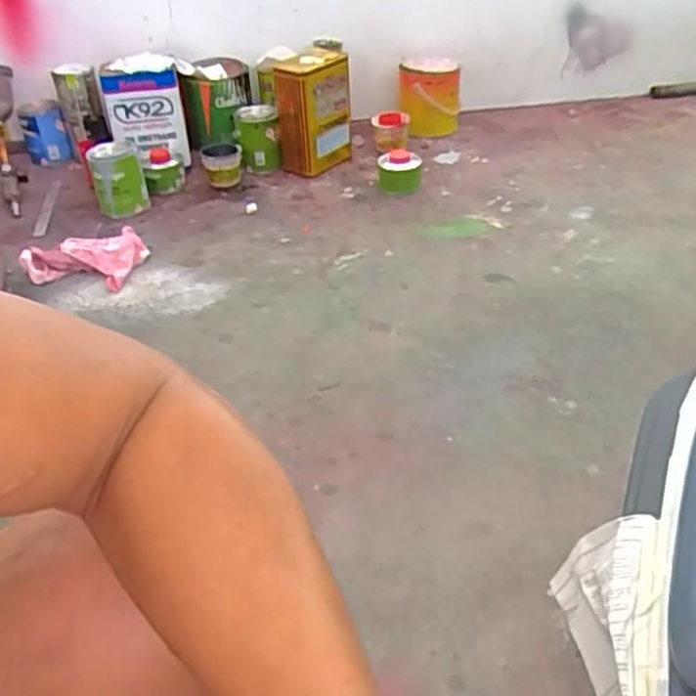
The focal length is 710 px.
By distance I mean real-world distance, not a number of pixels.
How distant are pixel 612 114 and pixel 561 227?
62.9cm

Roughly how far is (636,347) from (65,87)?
143.1 centimetres

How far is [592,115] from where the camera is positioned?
183.5 cm

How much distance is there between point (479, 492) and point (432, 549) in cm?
10.6

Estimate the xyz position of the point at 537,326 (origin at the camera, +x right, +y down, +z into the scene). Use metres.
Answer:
(0.305, -0.035, 1.148)

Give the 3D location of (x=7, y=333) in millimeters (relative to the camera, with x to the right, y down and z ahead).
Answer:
(-131, -5, 273)

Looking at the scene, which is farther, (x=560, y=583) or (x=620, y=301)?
(x=620, y=301)

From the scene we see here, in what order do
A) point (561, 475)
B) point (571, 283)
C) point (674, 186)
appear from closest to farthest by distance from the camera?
point (561, 475), point (571, 283), point (674, 186)

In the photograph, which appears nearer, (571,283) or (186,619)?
(186,619)

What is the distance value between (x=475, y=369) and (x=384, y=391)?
0.14 meters

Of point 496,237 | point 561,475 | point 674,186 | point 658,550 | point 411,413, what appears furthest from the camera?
point 674,186

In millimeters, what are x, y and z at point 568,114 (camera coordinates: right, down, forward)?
(578, -612, 1868)

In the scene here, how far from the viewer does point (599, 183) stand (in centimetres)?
154.1

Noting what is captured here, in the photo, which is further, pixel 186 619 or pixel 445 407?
pixel 445 407

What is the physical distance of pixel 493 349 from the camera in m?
1.11

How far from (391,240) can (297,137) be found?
0.48 metres

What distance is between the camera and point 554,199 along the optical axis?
150.1cm

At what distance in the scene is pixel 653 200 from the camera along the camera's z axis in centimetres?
150.6

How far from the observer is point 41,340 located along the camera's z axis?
11.22 inches

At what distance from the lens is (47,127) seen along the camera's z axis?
5.864 ft

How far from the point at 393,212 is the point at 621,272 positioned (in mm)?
463

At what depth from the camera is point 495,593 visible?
0.78 metres

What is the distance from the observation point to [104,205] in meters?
1.54
